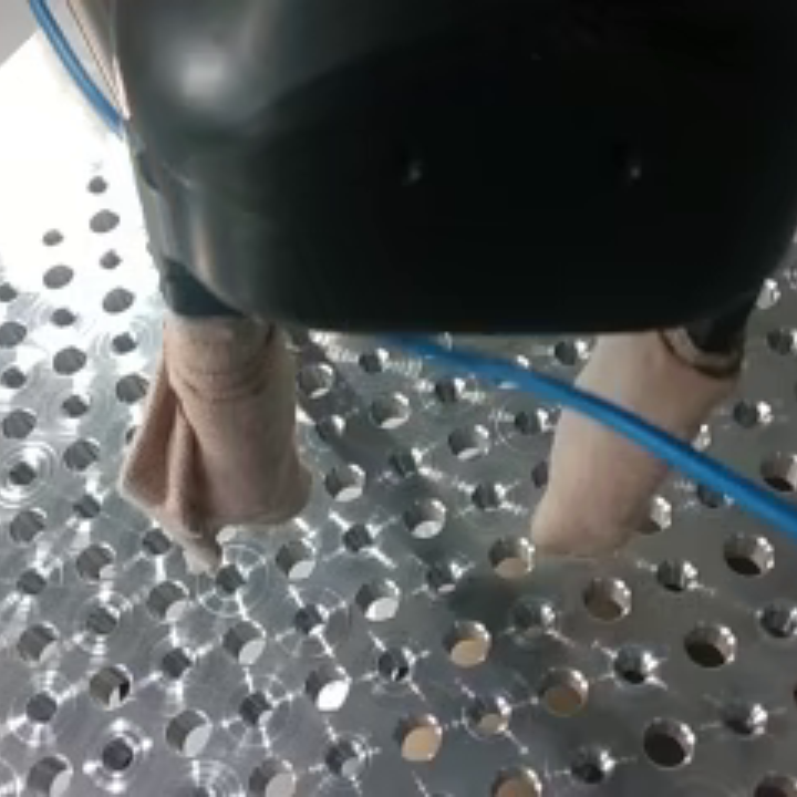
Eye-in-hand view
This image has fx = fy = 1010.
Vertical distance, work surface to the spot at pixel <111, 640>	0.0 cm
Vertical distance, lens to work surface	19.0 cm
